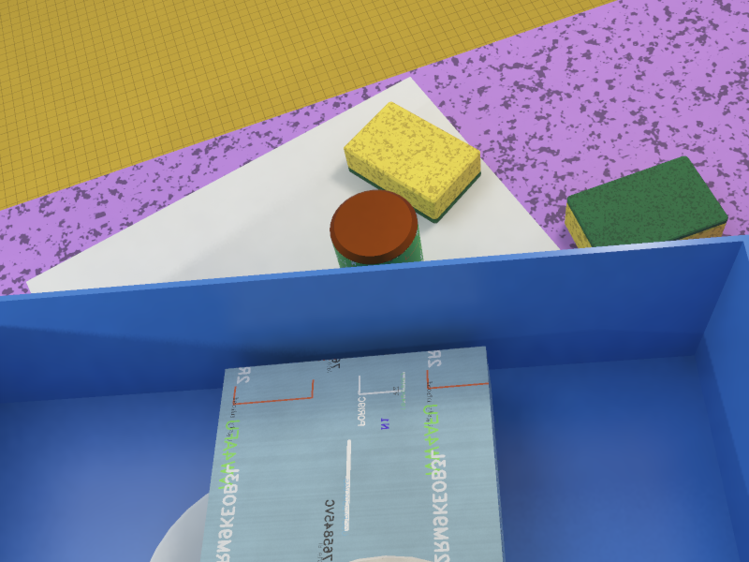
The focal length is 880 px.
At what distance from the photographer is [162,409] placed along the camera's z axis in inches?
28.74

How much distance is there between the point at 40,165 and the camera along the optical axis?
177.0cm

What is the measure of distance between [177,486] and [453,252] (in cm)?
30.2

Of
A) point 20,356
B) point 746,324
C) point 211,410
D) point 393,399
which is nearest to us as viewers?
point 746,324

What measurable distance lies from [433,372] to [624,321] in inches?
5.72

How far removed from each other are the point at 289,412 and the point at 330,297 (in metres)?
0.09

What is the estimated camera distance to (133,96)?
1.83m

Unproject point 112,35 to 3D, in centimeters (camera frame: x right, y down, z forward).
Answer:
(-57.3, -53.8, 193.5)

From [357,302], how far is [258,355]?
11.3 cm

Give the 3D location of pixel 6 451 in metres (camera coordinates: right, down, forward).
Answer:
(-0.304, 0.141, 0.729)

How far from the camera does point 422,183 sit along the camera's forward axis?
0.77m

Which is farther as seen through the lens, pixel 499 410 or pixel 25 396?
pixel 25 396

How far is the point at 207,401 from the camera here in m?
0.73

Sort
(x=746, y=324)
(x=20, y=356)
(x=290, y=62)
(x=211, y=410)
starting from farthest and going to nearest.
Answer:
(x=290, y=62) → (x=211, y=410) → (x=20, y=356) → (x=746, y=324)

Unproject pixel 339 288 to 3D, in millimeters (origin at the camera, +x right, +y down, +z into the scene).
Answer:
(-24, 5, 593)

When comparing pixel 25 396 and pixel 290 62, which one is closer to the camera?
pixel 25 396

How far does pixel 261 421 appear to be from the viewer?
628 mm

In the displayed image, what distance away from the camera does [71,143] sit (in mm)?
1789

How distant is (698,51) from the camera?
0.85 meters

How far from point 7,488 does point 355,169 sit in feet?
1.32

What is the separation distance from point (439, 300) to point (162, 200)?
35.2cm

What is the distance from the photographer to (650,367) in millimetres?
695
